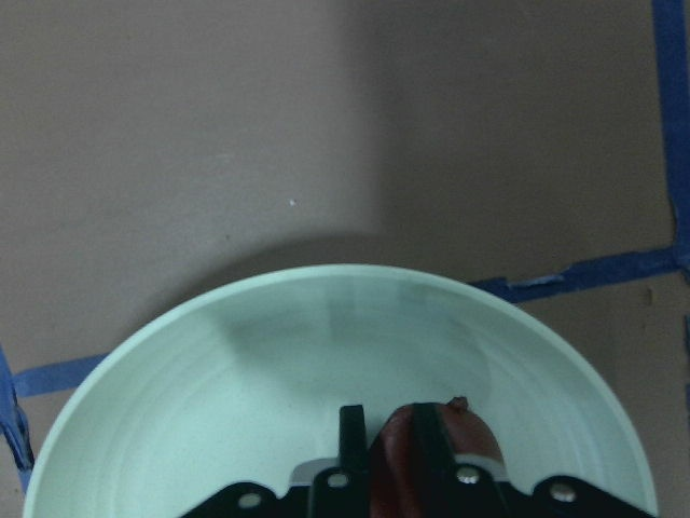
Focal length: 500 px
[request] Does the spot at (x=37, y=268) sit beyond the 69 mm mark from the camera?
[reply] Yes
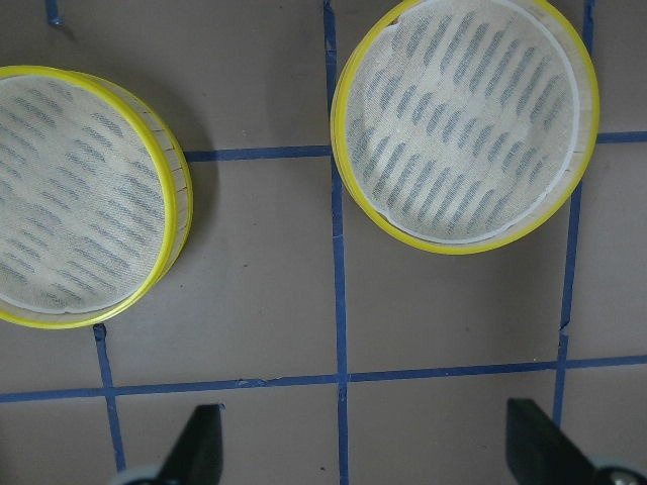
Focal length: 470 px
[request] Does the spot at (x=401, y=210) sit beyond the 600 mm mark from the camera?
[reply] No
